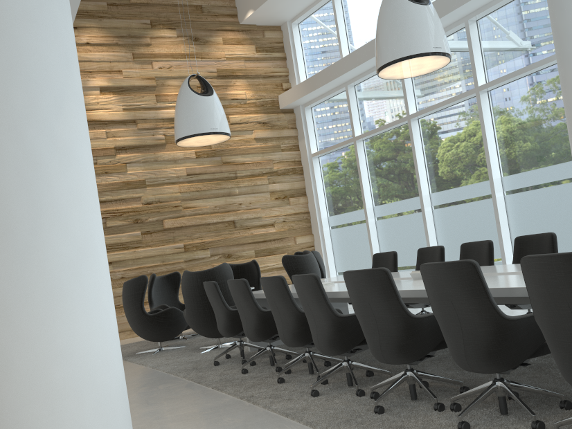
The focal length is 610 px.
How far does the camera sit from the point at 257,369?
624 centimetres

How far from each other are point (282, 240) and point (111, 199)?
3.63 metres

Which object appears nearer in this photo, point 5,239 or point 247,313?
point 5,239

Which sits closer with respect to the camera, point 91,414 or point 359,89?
point 91,414

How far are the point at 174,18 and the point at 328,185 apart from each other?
4.67m

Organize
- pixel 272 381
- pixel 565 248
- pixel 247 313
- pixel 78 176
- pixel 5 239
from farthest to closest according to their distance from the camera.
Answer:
pixel 565 248
pixel 247 313
pixel 272 381
pixel 78 176
pixel 5 239

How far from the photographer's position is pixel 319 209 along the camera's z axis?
524 inches

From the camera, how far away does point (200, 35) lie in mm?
12987

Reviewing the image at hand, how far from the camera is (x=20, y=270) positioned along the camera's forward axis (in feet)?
9.06

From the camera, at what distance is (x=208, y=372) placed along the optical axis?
21.4 feet

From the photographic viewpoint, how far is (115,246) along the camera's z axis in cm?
1174

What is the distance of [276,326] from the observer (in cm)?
565

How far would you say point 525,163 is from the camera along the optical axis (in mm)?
8887

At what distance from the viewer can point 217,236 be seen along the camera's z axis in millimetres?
12585

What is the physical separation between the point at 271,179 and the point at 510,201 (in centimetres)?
549

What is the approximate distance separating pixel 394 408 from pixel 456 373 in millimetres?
954

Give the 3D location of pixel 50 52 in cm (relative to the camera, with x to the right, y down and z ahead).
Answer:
(-112, -77, 297)

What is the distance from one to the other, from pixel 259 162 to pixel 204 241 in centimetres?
208

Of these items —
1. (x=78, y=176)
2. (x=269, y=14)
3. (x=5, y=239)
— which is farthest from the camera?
(x=269, y=14)

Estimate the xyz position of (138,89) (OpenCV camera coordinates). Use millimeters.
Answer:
(-2912, -2467, 12305)

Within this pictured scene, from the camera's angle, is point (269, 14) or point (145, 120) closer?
point (145, 120)

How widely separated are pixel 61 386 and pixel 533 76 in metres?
7.86

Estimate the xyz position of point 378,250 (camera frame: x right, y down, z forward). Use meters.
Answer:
(1.81, 0.70, 11.98)
